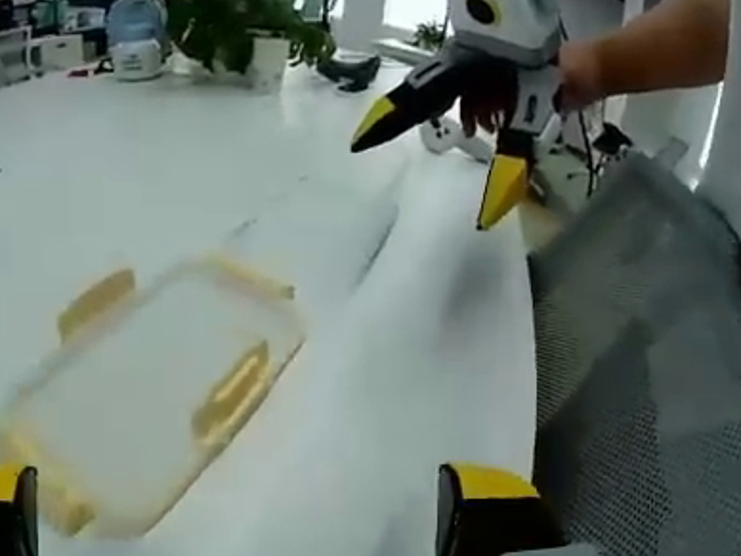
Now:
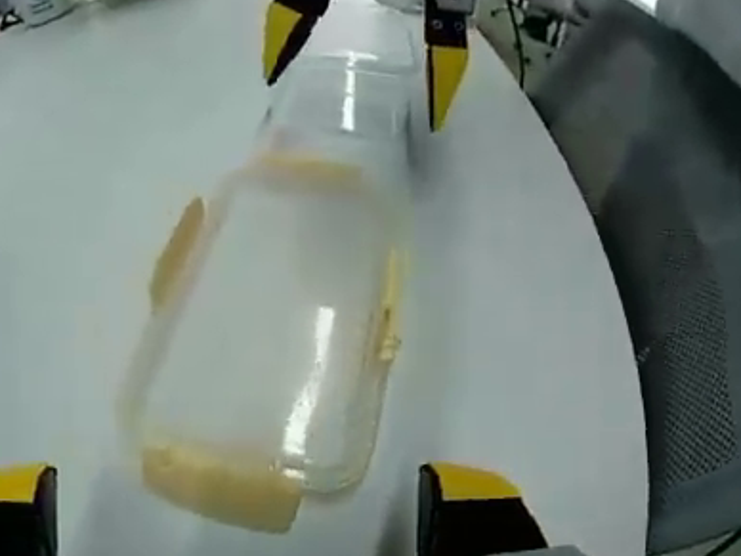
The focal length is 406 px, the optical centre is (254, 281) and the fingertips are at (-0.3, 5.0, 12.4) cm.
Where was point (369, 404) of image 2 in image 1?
[180, 473]
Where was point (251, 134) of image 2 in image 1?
[222, 235]
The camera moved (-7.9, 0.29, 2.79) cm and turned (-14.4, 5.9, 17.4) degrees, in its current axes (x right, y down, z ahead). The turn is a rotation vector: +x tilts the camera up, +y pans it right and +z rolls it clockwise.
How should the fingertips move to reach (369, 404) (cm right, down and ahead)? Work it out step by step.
Same point in image 1: (180, 473)
Lens distortion: significant, but it mostly cancels in the depth
With the camera's turn undone = (180, 473) rotated by (14.4, -5.9, -17.4) degrees = (187, 381)
Disparity in x = 187 - 369 = -182 px
Pixels from centre = 187 - 254 = -67 px
Depth = (focal length * move right - pixels from centre * move ahead) / disparity = (406 * (-7.9) - (-67) * 2.79) / (-182) = (-3207.4 - (-186.93)) / (-182) = -3020.47 / (-182) = 16.6 cm
Right of the camera: about 5.0 cm
Down from the camera: about 5.3 cm
From the fingertips = (right, down, depth) - fingertips = (5.0, 5.3, 16.6) - (-0.3, 5.0, 12.4) = (5.3, 0.3, 4.2) cm
Between the fingers? no
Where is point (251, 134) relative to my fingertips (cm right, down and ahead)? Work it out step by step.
Same point in image 1: (222, 235)
Lens distortion: small
With the camera's turn undone = (222, 235) rotated by (14.4, -5.9, -17.4) degrees = (147, 146)
Disparity in x = 147 - 251 = -104 px
Pixels from centre = 147 - 254 = -107 px
Depth = (focal length * move right - pixels from centre * move ahead) / disparity = (406 * (-7.9) - (-107) * 2.79) / (-104) = (-3207.4 - (-298.53)) / (-104) = -2908.87 / (-104) = 28.0 cm
Right of the camera: about -0.2 cm
Down from the camera: about -10.6 cm
From the fingertips = (right, down, depth) - fingertips = (-0.2, -10.6, 28.0) - (-0.3, 5.0, 12.4) = (0.1, -15.6, 15.6) cm
Between the fingers? no
